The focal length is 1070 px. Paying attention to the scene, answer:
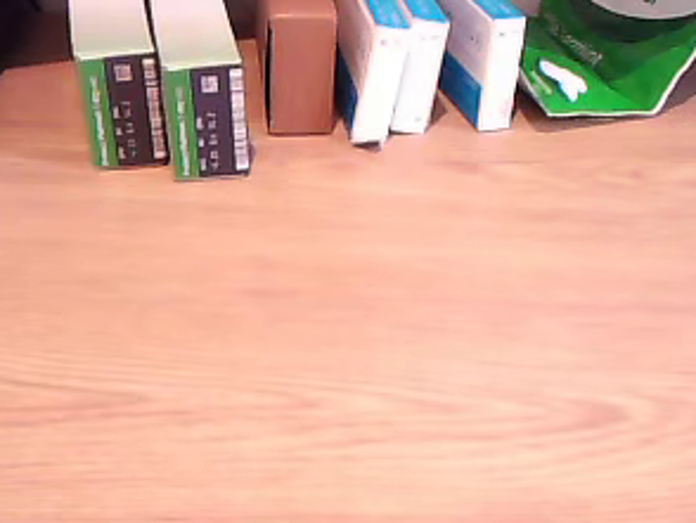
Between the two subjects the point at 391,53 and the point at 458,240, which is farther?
the point at 391,53

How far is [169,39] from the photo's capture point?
0.445 metres

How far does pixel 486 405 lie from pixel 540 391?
0.064 ft

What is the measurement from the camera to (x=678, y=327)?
14.34 inches

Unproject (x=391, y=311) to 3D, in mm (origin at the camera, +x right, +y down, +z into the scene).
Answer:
(15, 17, 371)

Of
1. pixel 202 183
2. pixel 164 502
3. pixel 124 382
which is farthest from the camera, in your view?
pixel 202 183

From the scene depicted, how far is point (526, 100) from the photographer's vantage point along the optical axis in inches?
20.63

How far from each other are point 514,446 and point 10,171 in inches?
9.90

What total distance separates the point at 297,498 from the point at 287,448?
21mm

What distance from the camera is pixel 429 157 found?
47.3cm

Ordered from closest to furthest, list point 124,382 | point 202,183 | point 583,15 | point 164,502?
point 164,502, point 124,382, point 202,183, point 583,15

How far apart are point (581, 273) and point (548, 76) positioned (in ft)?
0.483

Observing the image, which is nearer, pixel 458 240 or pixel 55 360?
pixel 55 360

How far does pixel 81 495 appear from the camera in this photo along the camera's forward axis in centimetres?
29.4

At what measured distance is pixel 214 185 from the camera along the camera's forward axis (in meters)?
0.448

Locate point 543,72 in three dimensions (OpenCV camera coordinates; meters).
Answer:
(0.092, -0.088, 0.512)

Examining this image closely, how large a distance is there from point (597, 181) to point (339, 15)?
14.7 cm

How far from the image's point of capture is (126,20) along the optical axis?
0.462m

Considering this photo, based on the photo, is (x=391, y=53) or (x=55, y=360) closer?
(x=55, y=360)

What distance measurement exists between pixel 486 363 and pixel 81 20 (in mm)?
233

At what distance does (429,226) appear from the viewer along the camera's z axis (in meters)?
0.422

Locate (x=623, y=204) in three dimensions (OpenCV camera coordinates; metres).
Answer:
(0.113, -0.023, 0.440)

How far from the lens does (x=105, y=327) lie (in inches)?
14.21
